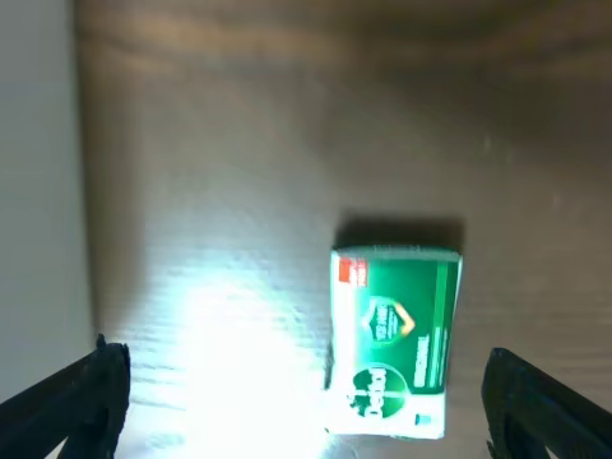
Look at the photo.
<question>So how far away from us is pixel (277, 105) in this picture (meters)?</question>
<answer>roughly 0.192 metres</answer>
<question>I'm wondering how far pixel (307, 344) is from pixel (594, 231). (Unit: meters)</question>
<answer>roughly 0.149 metres</answer>
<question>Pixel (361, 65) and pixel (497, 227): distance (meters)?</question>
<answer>roughly 0.099 metres</answer>
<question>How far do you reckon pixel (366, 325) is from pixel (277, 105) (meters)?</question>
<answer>roughly 0.107 metres</answer>
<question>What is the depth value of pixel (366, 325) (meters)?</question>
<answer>roughly 0.177 metres</answer>
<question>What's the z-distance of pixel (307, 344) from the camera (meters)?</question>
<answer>roughly 0.213 metres</answer>
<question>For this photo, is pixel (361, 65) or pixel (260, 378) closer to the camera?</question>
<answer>pixel (361, 65)</answer>
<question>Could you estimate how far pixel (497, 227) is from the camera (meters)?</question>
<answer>roughly 0.196 metres</answer>
